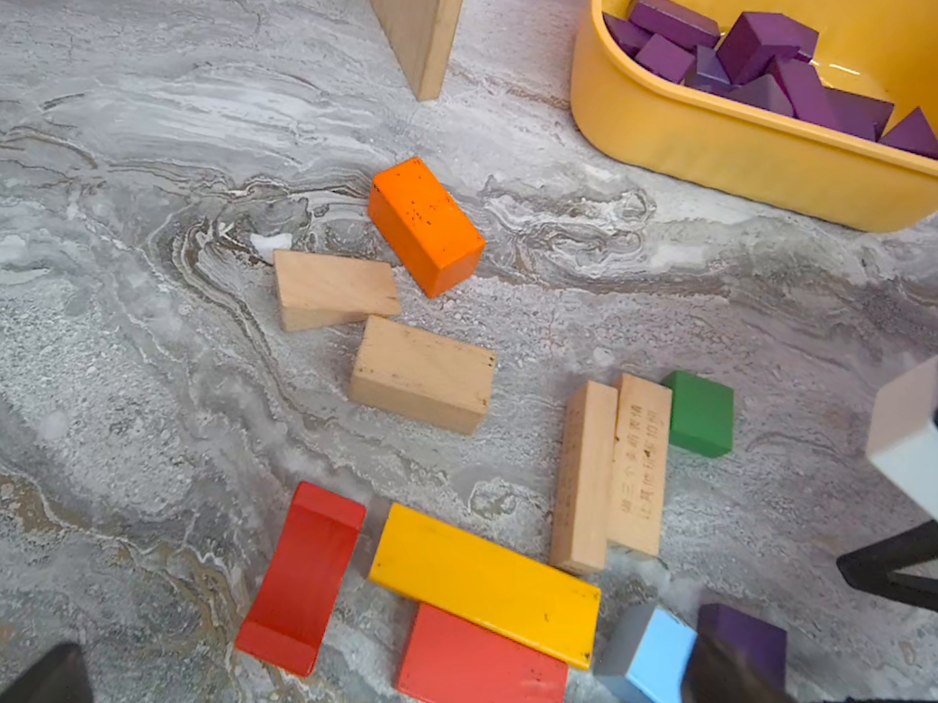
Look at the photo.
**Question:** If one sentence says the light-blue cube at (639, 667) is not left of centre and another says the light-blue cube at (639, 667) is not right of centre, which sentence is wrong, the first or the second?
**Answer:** the second

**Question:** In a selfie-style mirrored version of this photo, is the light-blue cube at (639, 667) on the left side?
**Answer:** yes

